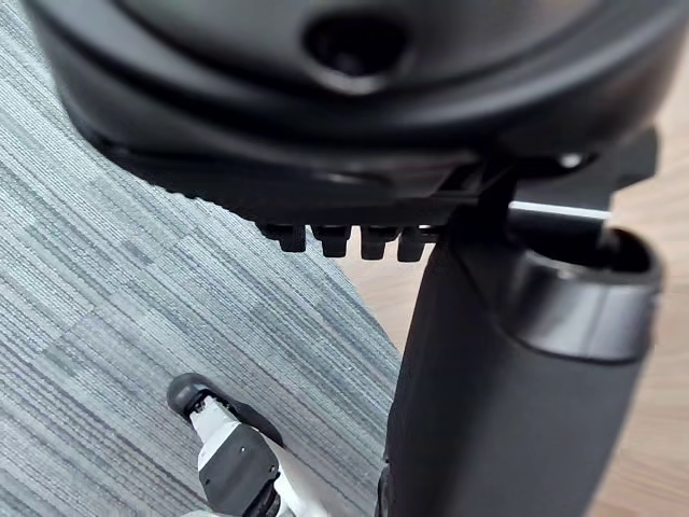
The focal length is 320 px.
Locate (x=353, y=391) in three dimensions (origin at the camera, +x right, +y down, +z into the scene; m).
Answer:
(-0.008, 0.203, 0.554)

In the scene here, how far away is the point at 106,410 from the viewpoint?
17.10 inches

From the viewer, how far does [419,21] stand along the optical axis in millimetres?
37

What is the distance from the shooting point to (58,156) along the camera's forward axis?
461mm

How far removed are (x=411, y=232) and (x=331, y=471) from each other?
52.9 centimetres

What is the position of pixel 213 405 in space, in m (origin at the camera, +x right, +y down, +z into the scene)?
(-0.189, 0.172, 0.421)

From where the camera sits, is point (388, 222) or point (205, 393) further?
point (205, 393)

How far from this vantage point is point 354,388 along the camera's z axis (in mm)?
555

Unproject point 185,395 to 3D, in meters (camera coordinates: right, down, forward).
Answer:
(-0.238, 0.168, 0.444)

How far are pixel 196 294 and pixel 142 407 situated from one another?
6.73 inches

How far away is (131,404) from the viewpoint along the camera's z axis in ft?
1.46

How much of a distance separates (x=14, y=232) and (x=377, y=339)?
55.6cm

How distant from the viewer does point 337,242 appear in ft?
0.46

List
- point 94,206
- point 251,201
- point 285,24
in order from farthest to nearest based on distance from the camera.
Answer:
point 94,206
point 251,201
point 285,24

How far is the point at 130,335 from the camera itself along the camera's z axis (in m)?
0.46

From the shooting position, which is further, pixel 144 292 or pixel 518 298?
pixel 144 292

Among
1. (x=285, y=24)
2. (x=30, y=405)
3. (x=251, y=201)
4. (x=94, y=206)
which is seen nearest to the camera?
(x=285, y=24)

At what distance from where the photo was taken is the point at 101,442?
42.7cm

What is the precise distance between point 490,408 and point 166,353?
526mm

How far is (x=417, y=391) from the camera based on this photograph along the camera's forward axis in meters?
0.07

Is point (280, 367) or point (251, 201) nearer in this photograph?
point (251, 201)

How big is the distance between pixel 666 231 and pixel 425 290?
0.19m

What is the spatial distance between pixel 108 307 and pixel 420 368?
53.5 centimetres
